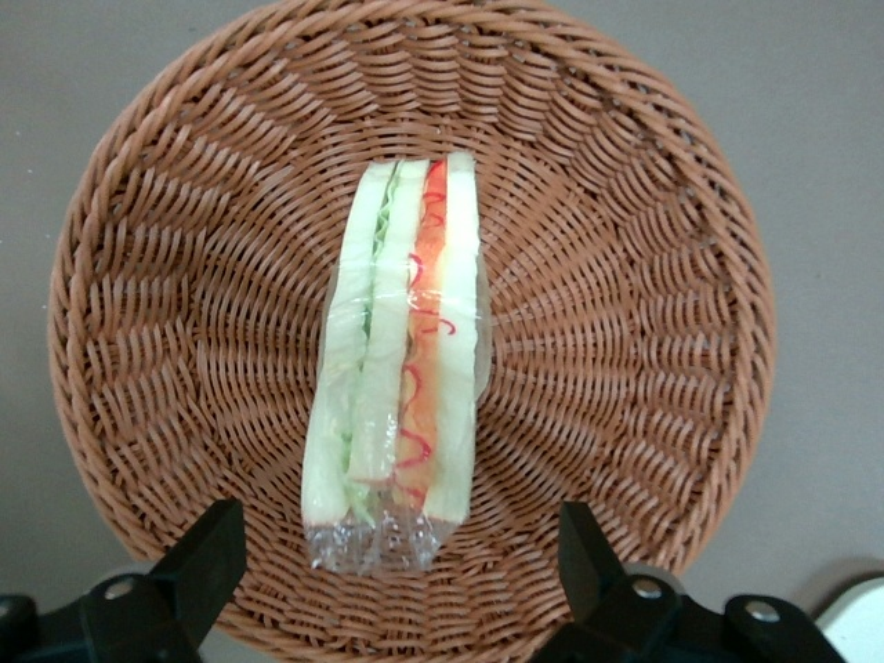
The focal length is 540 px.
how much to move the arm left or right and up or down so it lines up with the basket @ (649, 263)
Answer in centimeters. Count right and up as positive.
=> [10.5, 7.2]
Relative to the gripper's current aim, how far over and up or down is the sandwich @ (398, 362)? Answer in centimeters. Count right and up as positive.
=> [-0.2, 4.4]
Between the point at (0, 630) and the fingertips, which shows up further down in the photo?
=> the point at (0, 630)
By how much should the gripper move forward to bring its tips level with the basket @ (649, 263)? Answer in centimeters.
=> 9.2
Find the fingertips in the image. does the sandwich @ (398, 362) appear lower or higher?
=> higher
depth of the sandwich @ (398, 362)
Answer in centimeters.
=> 16.4
